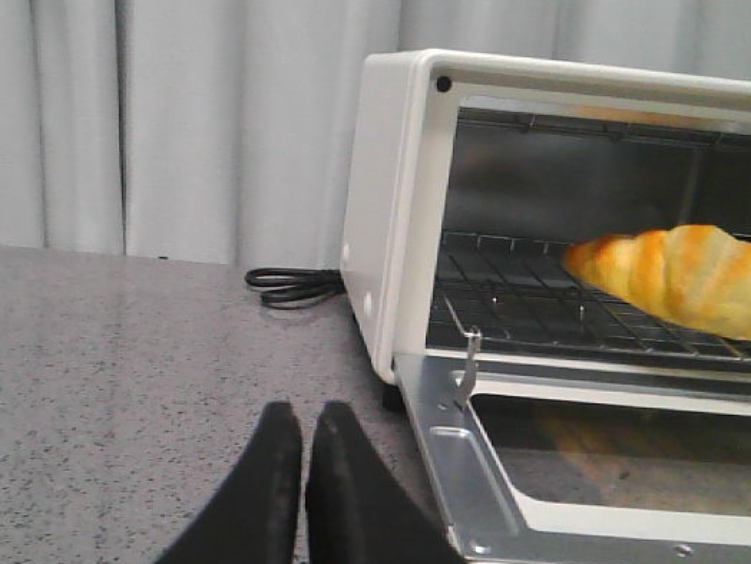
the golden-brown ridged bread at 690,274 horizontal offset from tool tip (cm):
19.6 right
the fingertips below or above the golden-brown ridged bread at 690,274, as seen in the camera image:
below
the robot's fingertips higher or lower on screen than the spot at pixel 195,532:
higher
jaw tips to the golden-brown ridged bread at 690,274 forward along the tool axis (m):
0.234
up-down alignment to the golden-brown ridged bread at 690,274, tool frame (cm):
6.5 down
